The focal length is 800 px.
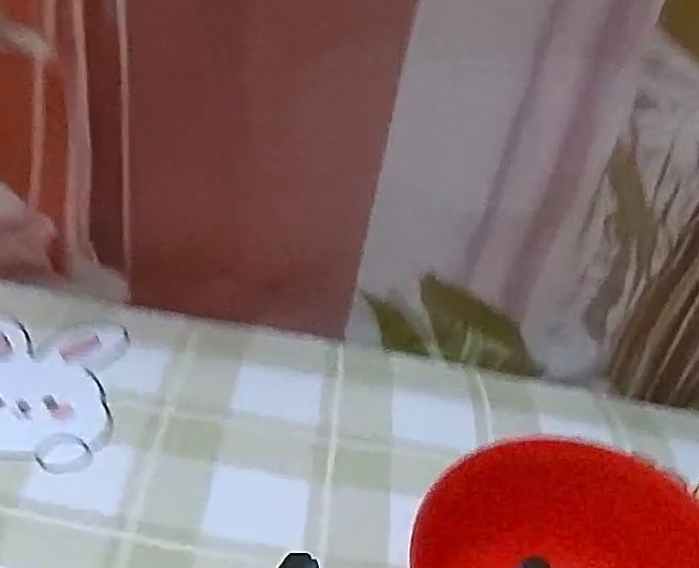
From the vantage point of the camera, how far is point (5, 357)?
0.31 metres

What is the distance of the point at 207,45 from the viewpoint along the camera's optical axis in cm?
30.4

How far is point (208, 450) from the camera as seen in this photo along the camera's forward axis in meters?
0.30

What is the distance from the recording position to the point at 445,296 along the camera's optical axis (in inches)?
14.83

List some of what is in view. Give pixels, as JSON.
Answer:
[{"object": "red bowl", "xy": [588, 561]}]

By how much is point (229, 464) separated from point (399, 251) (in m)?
0.12

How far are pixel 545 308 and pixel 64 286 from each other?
0.759 ft

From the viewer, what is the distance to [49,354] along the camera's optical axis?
0.32 meters

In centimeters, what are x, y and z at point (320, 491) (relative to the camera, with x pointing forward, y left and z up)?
(29.1, 1.1, -7.6)

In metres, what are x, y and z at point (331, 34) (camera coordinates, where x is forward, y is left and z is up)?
(0.300, 0.008, 0.096)

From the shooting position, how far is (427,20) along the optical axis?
29.4cm

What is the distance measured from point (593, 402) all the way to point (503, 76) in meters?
0.16

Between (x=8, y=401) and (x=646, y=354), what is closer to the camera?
(x=8, y=401)

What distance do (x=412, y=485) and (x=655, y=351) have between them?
0.524 feet

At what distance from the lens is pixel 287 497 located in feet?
0.94

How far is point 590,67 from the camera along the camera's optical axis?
0.982ft
